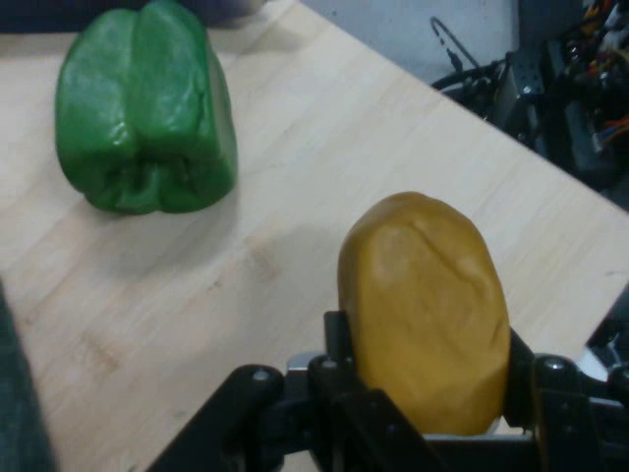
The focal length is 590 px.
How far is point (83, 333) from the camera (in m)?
0.25
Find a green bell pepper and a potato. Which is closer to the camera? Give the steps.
Green bell pepper: pixel (145, 106), depth ~ 22.5 cm
Potato: pixel (426, 310), depth ~ 15.0 cm
Compare the depths: 15.0 < 22.5
Closer: potato
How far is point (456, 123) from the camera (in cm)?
28.9
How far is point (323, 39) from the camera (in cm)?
31.1
